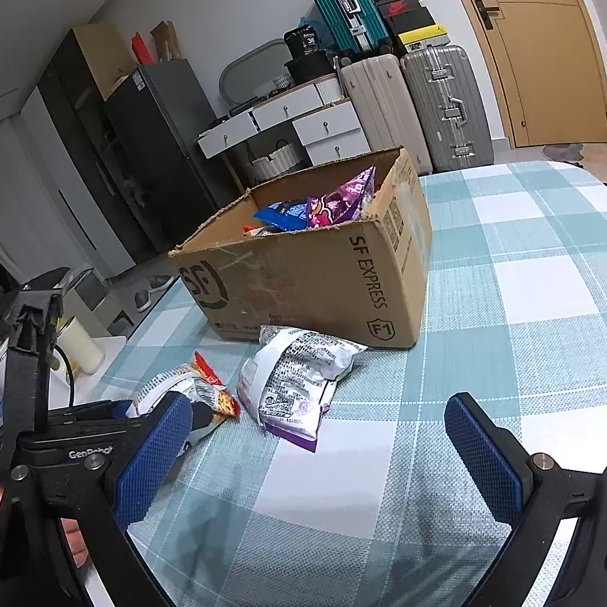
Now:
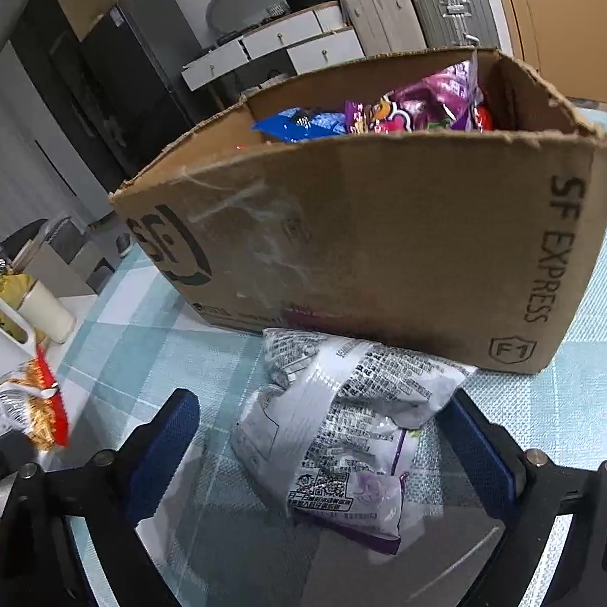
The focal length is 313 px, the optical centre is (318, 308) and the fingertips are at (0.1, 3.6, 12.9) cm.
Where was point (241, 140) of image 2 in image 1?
[248, 223]
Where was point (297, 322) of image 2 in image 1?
[273, 323]
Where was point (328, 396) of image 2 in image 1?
[279, 352]
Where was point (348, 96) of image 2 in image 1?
[309, 193]
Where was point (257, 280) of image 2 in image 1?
[251, 302]
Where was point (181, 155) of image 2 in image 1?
[210, 230]
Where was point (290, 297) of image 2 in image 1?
[268, 310]
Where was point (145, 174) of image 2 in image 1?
[189, 242]
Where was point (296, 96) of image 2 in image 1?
[281, 191]
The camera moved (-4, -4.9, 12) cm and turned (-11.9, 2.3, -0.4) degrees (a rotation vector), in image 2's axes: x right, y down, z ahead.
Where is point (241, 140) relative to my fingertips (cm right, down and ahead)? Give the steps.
Match in image 1: (248, 223)
Lens distortion: too large to triangulate
Depth ~ 21.6 cm
Right of the camera ~ -6.1 cm
Down from the camera ~ -13.3 cm
From the fingertips = (right, down, depth) - fingertips = (-6.1, -13.3, 21.6) - (0.1, 3.6, 12.9) = (-6.2, -16.9, 8.7) cm
Would the fingertips close on that exact spot? no
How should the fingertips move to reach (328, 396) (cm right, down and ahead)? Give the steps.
Match in image 1: (279, 352)
Lens distortion: small
With the camera's turn undone = (279, 352) rotated by (11.9, -2.3, 0.4) degrees = (266, 286)
Disparity in y = 286 - 396 = -110 px
Pixels from centre = 286 - 308 = -22 px
Depth = (focal length * move down - pixels from centre * move ahead) / disparity = (313 * (-4.9) - (-22) * 12) / (-110) = (-1533.7 - (-264)) / (-110) = -1269.7 / (-110) = 11.5 cm
Right of the camera = (x - centre x) * depth / focal length = (328 - 318) * 11.5 / 313 = 0.4 cm
Down from the camera = (y - centre y) * depth / focal length = (396 - 308) * 11.5 / 313 = 3.2 cm
From the fingertips = (right, down, depth) - fingertips = (0.4, 3.2, 11.5) - (0.1, 3.6, 12.9) = (0.3, -0.4, -1.4) cm
Would the fingertips close on that exact spot? yes
